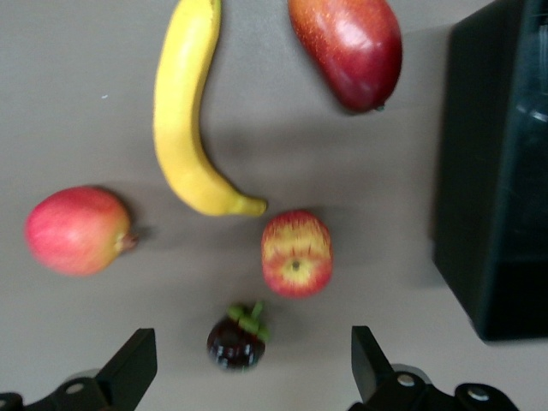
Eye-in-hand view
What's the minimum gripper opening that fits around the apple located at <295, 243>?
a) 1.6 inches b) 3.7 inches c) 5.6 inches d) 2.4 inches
d
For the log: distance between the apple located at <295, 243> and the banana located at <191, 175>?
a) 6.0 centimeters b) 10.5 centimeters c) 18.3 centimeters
b
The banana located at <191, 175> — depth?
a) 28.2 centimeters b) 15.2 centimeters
a
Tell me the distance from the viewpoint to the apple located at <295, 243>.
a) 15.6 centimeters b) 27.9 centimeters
b
